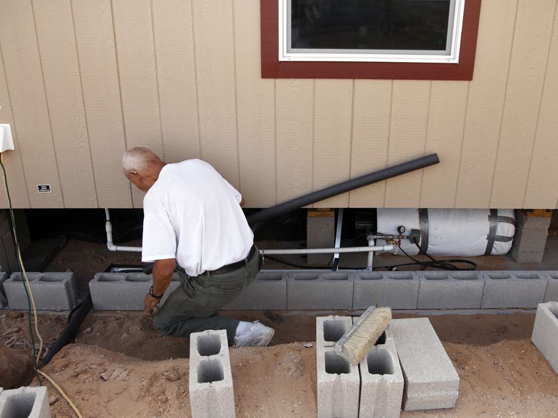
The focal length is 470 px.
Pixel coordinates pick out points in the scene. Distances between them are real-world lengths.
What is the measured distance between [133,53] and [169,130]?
59 cm

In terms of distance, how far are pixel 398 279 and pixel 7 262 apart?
3332 millimetres

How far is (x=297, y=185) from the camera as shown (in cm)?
372

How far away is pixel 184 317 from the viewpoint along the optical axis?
11.3 feet

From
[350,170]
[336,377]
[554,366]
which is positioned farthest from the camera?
[350,170]

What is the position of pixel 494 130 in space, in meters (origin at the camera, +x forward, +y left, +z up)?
(3.54, -1.61, 0.59)

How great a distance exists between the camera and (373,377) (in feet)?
8.24

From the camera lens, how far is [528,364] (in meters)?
3.05

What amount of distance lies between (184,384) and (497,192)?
8.96 feet

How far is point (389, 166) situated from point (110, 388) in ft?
8.14

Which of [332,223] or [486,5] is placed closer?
[486,5]

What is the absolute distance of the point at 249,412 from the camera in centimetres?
267

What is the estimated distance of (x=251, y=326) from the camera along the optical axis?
342cm

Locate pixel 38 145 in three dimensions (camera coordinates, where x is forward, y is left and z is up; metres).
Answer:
(3.61, 1.84, 0.49)

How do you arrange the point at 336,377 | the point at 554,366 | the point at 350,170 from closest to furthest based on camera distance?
1. the point at 336,377
2. the point at 554,366
3. the point at 350,170

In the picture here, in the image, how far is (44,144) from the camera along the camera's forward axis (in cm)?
360

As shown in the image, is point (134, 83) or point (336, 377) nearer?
point (336, 377)

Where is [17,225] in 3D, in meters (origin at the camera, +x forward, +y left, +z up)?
(4.52, 2.51, -0.16)

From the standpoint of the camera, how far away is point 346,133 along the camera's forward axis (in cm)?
354

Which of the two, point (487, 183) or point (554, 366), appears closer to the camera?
point (554, 366)

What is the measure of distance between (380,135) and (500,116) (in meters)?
0.89

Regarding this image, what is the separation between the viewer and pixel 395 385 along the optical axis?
2.49m

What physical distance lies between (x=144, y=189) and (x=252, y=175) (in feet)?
2.89
